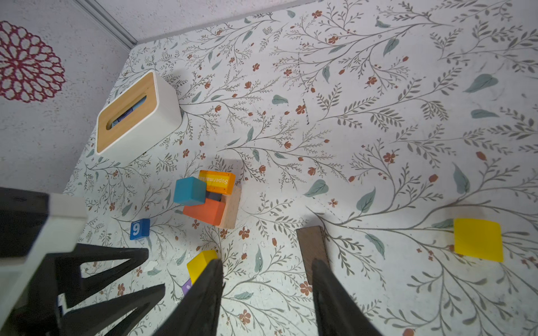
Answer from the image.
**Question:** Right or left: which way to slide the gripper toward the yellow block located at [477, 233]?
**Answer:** Right

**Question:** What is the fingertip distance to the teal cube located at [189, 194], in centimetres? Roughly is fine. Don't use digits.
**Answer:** Eighteen centimetres

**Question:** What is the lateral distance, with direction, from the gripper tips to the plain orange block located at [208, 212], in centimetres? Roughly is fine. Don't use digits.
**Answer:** Left eight centimetres

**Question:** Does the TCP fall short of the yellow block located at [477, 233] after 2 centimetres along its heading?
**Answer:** Yep

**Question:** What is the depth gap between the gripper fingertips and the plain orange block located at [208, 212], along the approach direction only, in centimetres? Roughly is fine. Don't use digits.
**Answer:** Fourteen centimetres

